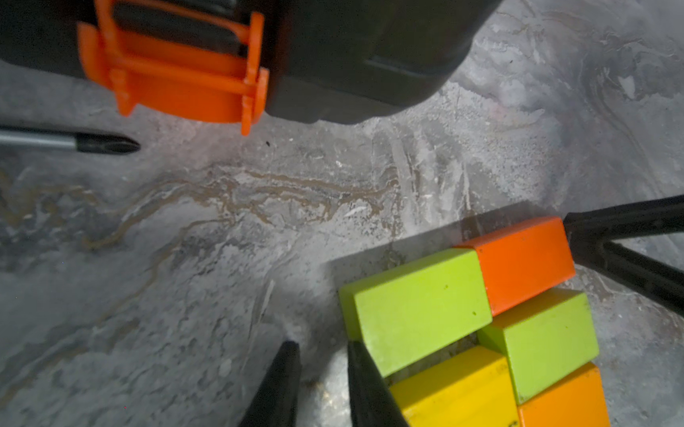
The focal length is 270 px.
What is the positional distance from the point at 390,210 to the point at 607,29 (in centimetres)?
22.3

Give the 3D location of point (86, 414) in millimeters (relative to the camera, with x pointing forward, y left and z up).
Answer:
(72, 73, -53)

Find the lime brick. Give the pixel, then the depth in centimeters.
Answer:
[419,307], 10.2 centimeters

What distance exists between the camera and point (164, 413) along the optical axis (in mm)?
79

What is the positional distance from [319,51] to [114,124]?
0.070m

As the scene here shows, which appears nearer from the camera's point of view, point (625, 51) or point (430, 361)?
point (430, 361)

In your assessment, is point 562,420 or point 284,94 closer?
point 284,94

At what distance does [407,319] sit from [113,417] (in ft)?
0.313

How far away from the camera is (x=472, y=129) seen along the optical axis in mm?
141

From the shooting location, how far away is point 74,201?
0.245 ft

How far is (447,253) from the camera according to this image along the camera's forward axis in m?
0.119

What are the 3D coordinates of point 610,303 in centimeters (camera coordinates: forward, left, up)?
(17.1, -15.7, -5.0)

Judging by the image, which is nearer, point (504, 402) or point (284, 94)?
point (284, 94)

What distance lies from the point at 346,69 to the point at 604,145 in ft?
0.677

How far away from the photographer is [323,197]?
106 millimetres

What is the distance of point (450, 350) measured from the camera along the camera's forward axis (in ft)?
0.399

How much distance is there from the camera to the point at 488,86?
14.9 cm

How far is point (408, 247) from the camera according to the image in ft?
0.391
